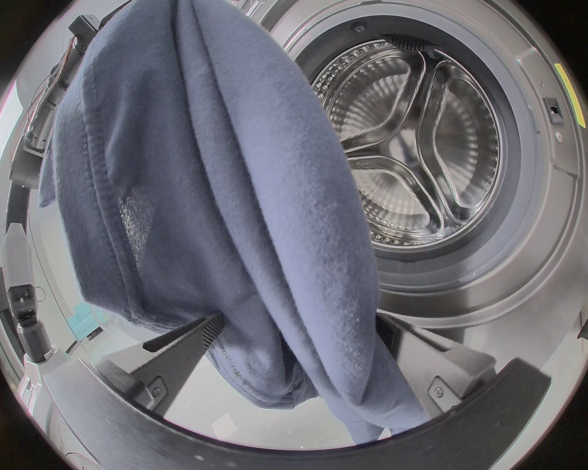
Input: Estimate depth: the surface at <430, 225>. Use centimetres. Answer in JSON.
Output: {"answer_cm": 34.3}
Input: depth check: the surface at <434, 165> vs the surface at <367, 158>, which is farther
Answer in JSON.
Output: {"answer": "surface at <367, 158>"}
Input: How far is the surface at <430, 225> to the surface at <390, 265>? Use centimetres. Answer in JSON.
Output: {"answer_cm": 27.3}
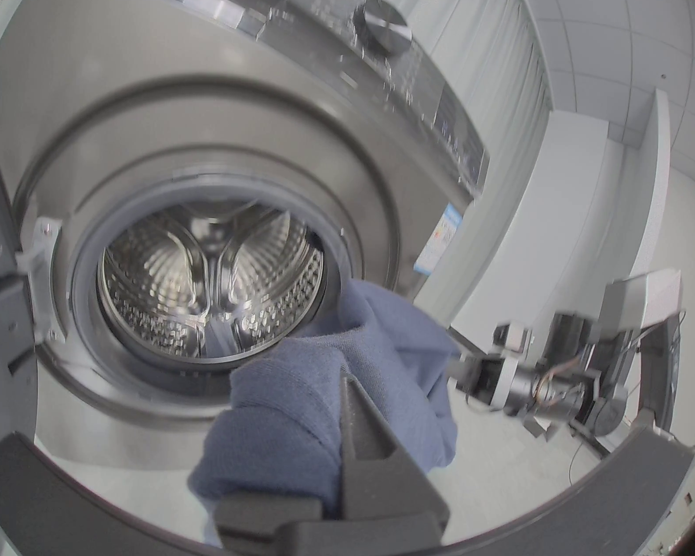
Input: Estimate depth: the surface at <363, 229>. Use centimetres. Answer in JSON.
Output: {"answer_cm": 25.8}
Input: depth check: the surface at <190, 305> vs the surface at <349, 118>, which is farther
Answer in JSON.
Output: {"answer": "surface at <190, 305>"}
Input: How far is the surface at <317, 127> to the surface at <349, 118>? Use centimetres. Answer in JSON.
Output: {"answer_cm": 2.9}
